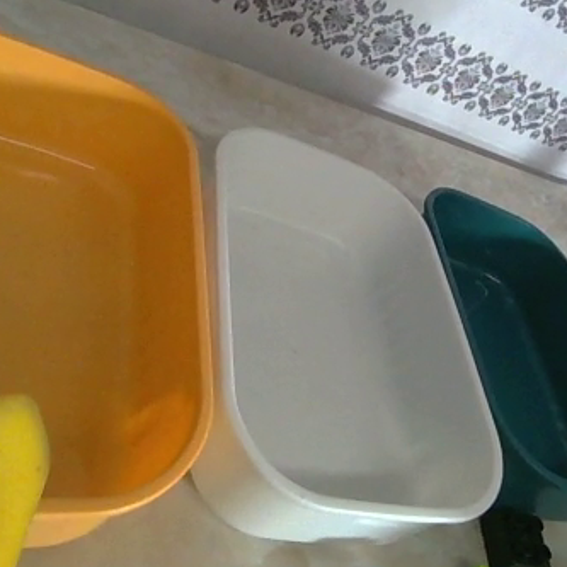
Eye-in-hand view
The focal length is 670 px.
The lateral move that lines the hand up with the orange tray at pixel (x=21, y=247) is 182 millimeters to the left.
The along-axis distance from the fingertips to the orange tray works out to 223 millimeters.
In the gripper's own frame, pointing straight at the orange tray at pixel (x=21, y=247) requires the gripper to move down.
